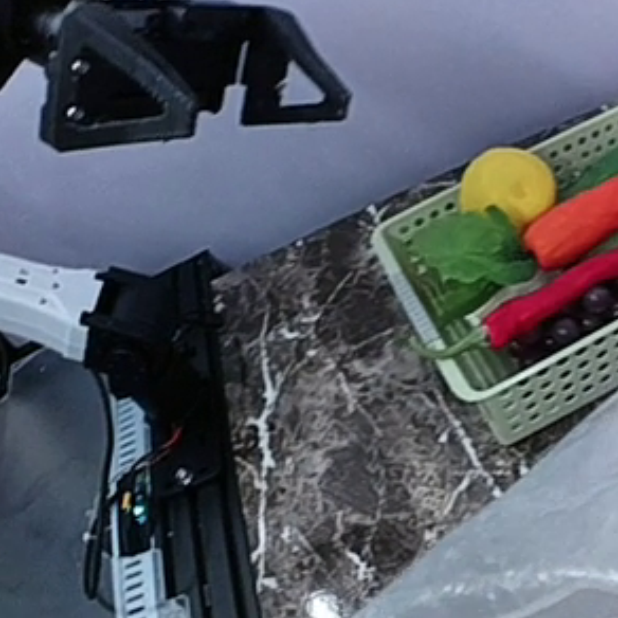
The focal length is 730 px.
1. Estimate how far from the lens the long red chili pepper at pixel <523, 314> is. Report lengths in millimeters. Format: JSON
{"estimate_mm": 486}
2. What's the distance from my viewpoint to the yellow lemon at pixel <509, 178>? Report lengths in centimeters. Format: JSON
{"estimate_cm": 53.3}
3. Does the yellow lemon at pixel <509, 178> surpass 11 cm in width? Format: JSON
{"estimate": false}
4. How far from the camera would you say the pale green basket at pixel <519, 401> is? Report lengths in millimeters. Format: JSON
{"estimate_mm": 484}
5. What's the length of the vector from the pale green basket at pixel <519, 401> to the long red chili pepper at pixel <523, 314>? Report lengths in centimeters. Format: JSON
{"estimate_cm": 5.9}
